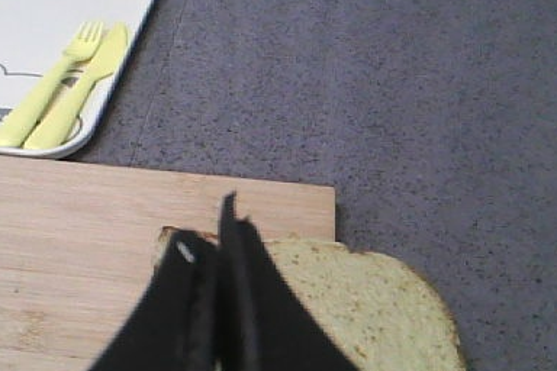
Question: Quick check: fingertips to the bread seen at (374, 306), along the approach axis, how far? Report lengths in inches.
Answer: Approx. 7 inches

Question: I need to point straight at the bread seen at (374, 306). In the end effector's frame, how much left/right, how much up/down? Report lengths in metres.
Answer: 0.08 metres to the right, 0.14 metres down

